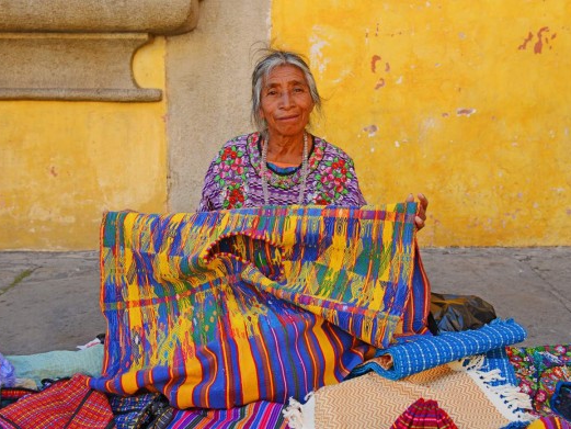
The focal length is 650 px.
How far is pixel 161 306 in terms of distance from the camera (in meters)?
2.46

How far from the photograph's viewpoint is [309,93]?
2.96 meters

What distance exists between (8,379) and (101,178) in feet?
9.04

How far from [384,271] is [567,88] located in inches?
125

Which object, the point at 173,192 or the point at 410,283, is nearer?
the point at 410,283

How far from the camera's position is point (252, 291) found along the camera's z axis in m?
2.40

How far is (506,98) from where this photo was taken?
189 inches

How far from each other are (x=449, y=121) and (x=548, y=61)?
0.83 meters

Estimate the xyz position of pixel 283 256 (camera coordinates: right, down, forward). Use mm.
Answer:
(-8, 159, 2461)

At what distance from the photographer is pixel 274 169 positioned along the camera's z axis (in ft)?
9.76

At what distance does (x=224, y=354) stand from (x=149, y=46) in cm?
318

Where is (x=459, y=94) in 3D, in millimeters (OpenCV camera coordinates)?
(1301, -892, 4814)

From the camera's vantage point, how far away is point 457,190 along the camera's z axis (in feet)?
16.1

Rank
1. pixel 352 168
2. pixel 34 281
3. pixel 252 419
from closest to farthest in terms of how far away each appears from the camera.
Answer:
pixel 252 419, pixel 352 168, pixel 34 281

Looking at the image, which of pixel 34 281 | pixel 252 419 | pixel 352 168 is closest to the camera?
pixel 252 419

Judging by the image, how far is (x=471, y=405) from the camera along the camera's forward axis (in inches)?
82.6

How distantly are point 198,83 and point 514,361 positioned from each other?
3166 millimetres

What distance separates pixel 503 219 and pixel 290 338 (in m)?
3.15

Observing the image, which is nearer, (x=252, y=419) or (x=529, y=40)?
(x=252, y=419)

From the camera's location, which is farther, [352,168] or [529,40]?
[529,40]

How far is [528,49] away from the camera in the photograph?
474 cm

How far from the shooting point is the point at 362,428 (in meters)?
1.99

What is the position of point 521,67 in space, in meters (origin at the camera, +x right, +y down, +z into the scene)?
(1.74, -1.08, 4.76)
